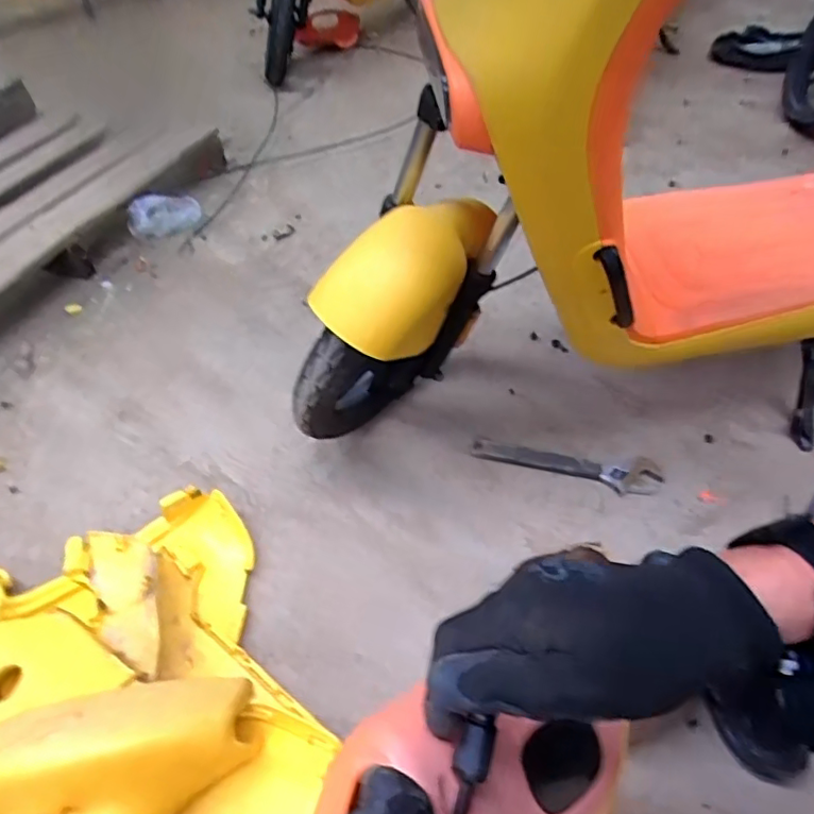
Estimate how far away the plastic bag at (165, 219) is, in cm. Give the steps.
Opposite edges: (127, 217), (203, 214)
Real size across the view ≈ 20.2 cm
Size in the image = √((203 − 127)² + (217 − 214)²) = 76 px
Focal length ≈ 610 px
Depth = focal length × real size / size in the image = 610 × 20.2 / 76 = 162.1 cm
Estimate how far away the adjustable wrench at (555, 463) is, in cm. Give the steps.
Opposite edges: (475, 457), (664, 479)
Real size across the view ≈ 30.7 cm
Size in the image = √((664 − 475)² + (479 − 457)²) = 190 px
Depth = focal length × real size / size in the image = 610 × 30.7 / 190 = 98.6 cm
